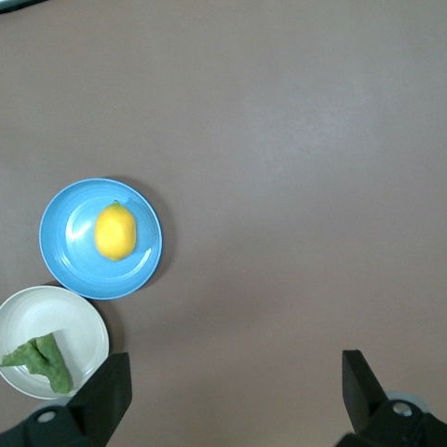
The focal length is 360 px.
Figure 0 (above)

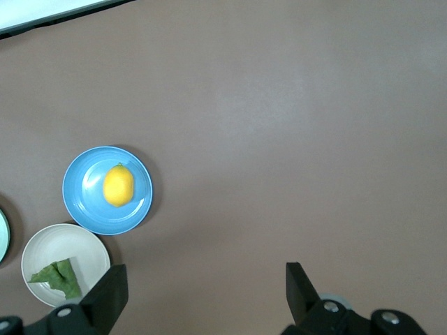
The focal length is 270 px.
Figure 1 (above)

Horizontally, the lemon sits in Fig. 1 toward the left.
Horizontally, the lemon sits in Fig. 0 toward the left.
